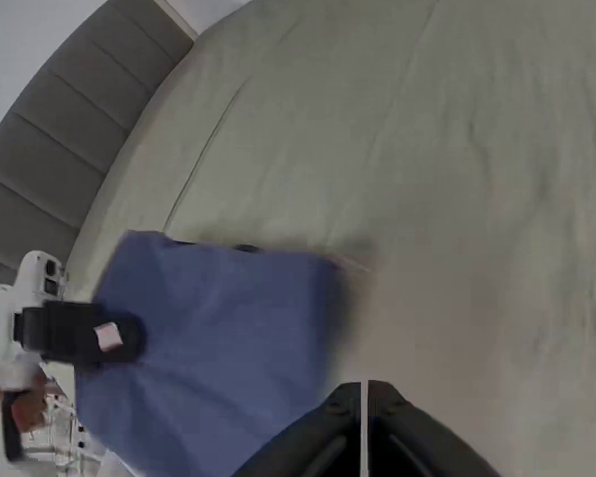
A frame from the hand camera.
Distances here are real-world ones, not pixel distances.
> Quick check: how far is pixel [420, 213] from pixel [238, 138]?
around 0.267 m
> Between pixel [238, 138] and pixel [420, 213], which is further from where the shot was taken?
pixel [238, 138]
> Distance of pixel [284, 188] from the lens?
around 0.289 m
